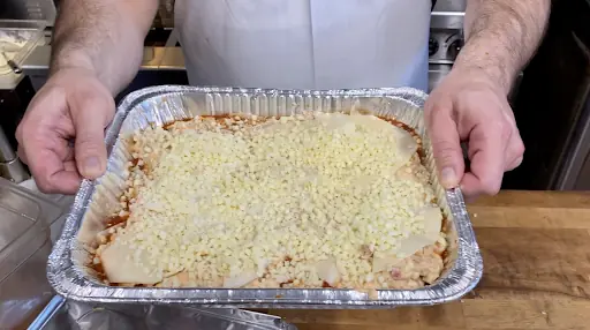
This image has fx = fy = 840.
Tell me the actual length of the lasagna.
A. 27.5 centimetres B. 17.1 centimetres
Answer: A. 27.5 centimetres
If I'm looking through this camera, how far away is the lasagna?
A. 152.5 centimetres B. 71.2 centimetres C. 104.2 centimetres
Answer: B. 71.2 centimetres
